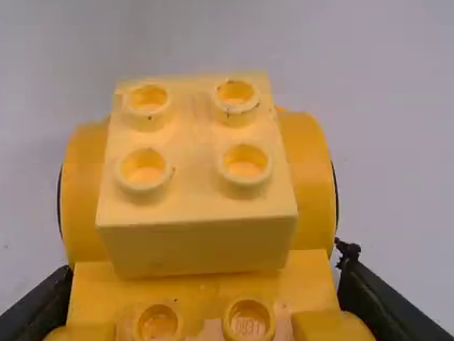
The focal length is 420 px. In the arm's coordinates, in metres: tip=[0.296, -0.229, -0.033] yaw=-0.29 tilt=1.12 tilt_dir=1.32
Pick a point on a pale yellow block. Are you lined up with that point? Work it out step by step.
Pale yellow block: at (196, 243)
Going straight down, the gripper lands at: (209, 286)
Gap right in the picture ≈ 0.001 m
Gap up in the picture ≈ -0.003 m
Picture right, in the arm's axes = (cos(yaw), sin(yaw)) = (cos(-0.29), sin(-0.29)) = (0.958, -0.286)
Picture up, in the arm's axes = (-sin(yaw), cos(yaw)) = (0.286, 0.958)
Move = gap right × picture right + gap up × picture up = 0.001 × (0.958, -0.286) + (-0.003) × (0.286, 0.958) = (0.000, -0.003) m
New position = tip + move = (0.296, -0.229) + (0.000, -0.003) = (0.296, -0.232) m
Length of the move = √(0.000² + (-0.003)²) = 0.003 m
Lined up (within 0.02 m)? 0.003 < 0.02, so yes
